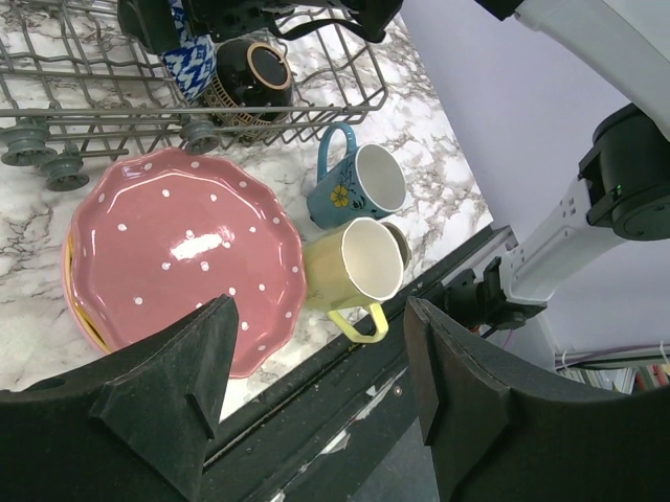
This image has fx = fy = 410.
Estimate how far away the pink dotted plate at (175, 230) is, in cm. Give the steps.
Real size ~ 19.3 cm
Opposite edges: (71, 232), (304, 284)
Size in the image = sqrt((304 - 71)**2 + (284 - 232)**2) = 239 px
Depth = focal length * real size / size in the image = 410 * 19.3 / 239 = 33.1 cm
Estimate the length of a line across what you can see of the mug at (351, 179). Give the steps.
Real size ~ 10.9 cm
Opposite edges: (317, 172), (405, 192)
Size in the image = sqrt((405 - 317)**2 + (192 - 172)**2) = 90 px
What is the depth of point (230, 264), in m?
0.362
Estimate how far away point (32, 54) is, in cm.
34.4
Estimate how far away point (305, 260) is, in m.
0.411
